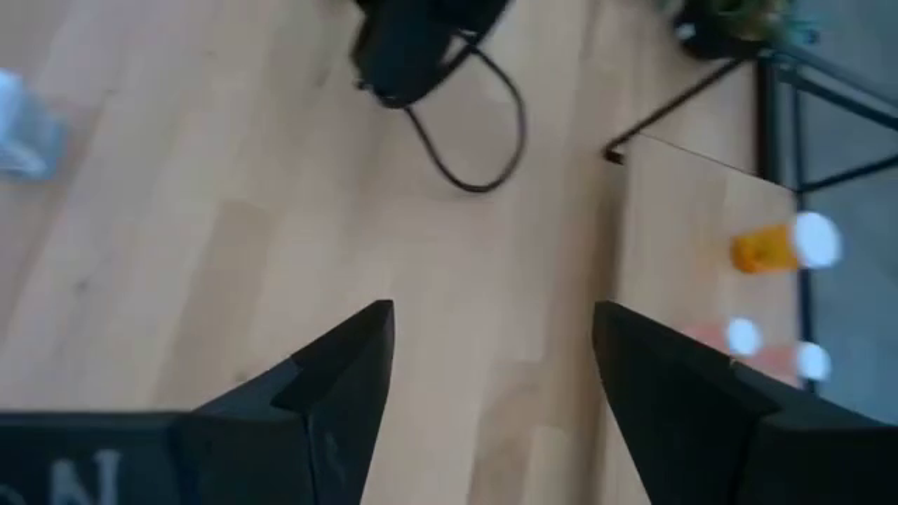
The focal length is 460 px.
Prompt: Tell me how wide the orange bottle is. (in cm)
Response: 3.9 cm, roughly.

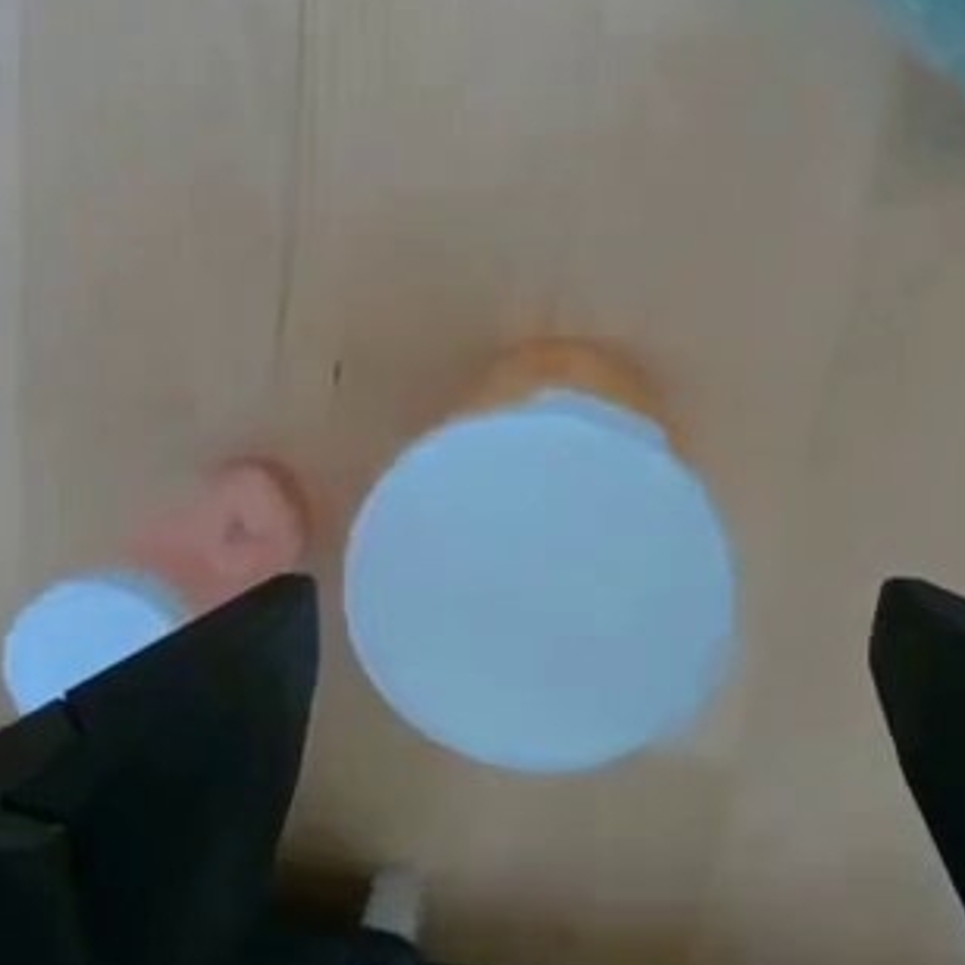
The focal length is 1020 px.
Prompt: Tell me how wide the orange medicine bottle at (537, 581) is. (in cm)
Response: 4.6 cm, roughly.

